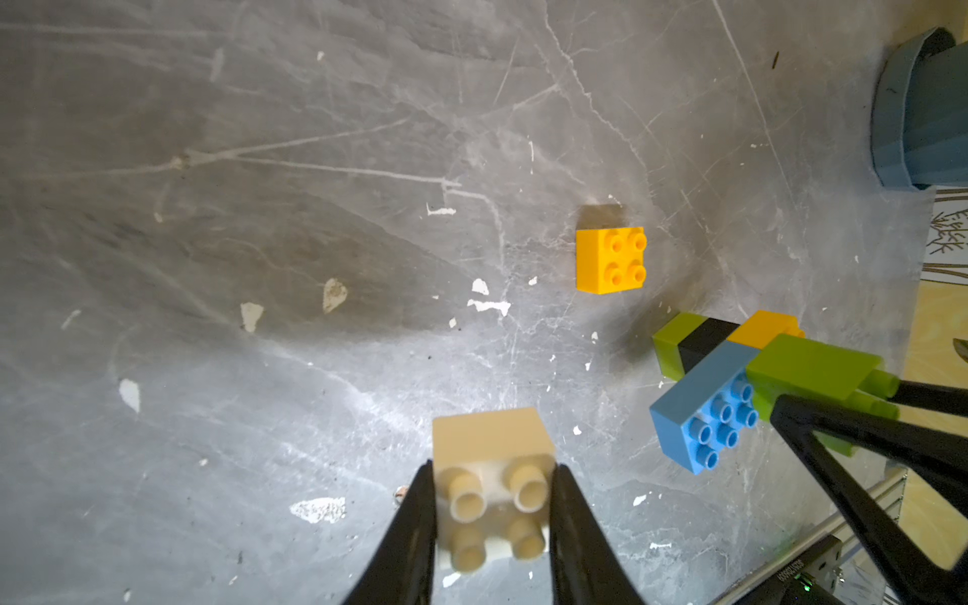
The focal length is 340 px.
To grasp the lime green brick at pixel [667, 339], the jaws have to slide right.
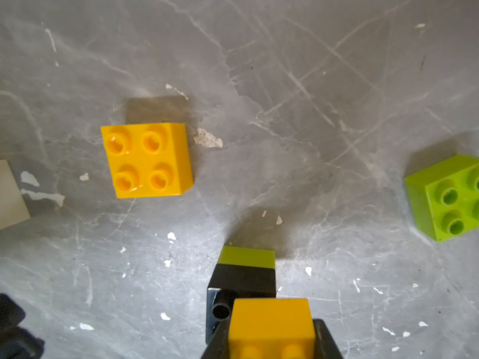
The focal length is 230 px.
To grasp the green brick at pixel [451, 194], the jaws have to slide right.
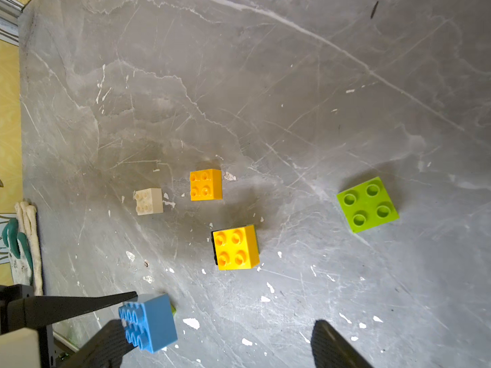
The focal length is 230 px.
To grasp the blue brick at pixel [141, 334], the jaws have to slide left.
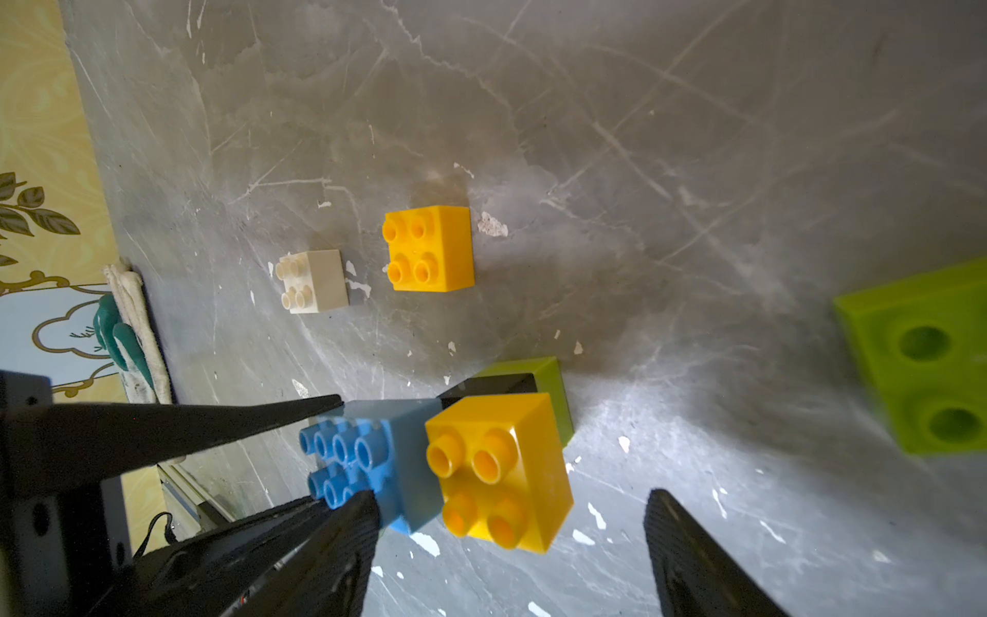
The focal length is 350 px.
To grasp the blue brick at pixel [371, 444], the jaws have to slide left.
